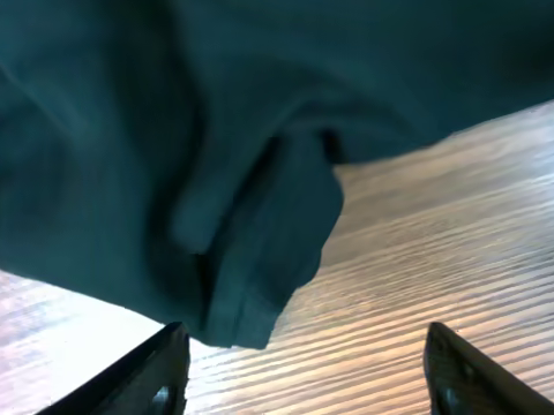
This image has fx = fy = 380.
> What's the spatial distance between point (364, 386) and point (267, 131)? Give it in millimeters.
138
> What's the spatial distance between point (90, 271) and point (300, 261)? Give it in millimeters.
80
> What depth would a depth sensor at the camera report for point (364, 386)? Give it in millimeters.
187
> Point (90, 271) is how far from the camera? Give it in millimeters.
147
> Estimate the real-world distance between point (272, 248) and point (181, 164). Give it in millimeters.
47
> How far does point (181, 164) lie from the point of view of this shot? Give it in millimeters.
143
